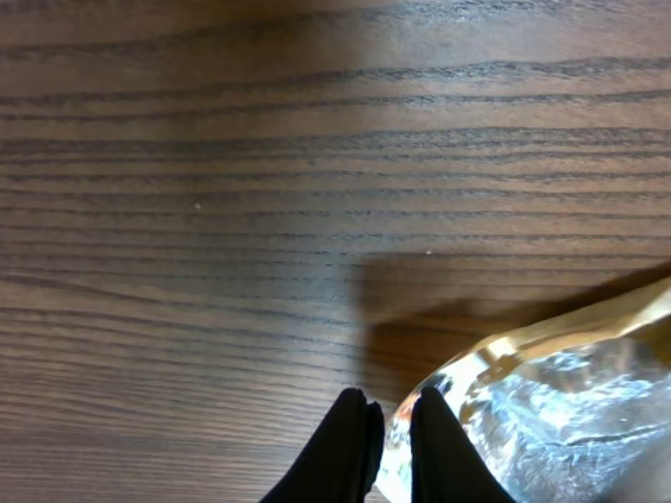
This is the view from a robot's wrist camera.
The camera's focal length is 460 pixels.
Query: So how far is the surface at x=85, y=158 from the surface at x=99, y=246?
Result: 1.1 inches
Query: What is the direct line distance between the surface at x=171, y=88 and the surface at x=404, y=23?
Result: 2.6 inches
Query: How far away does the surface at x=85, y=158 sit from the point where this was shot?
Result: 5.5 inches
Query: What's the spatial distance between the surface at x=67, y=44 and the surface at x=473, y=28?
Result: 4.2 inches
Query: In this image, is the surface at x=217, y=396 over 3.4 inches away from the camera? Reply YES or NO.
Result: YES
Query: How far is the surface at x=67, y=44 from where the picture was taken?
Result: 4.9 inches
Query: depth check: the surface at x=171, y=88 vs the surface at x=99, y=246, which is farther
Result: the surface at x=99, y=246
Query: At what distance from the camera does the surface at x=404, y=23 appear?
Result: 4.7 inches
